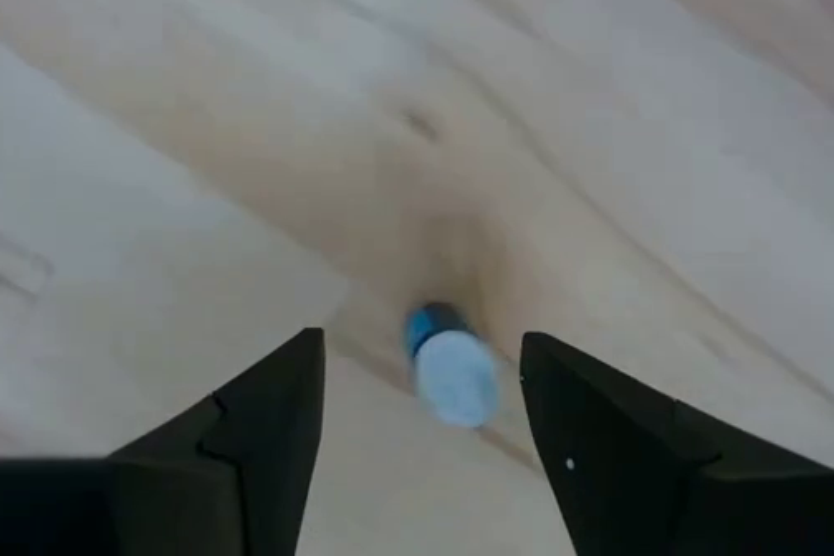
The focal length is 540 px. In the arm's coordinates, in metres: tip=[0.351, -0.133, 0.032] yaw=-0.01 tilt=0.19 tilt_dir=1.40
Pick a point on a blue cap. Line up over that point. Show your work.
Blue cap: pixel (452, 371)
Going straight down, the gripper lands at: (412, 311)
Error right in the image ≈ 0.008 m
Error up in the image ≈ -0.010 m
Image right, in the arm's axes = (cos(yaw), sin(yaw)) = (cos(-0.01), sin(-0.01)) = (1.000, -0.010)
Image up, in the arm's axes = (-sin(yaw), cos(yaw)) = (0.010, 1.000)
Move = error right × image right + error up × image up = 0.008 × (1.000, -0.010) + (-0.010) × (0.010, 1.000) = (0.008, -0.010) m
Goal = tip + move = (0.351, -0.133) + (0.008, -0.010) = (0.359, -0.143) m
Distance to move = √(0.008² + (-0.010)²) = 0.013 m
Lined up to begin with (within 0.02 m)? 0.013 < 0.02, so yes
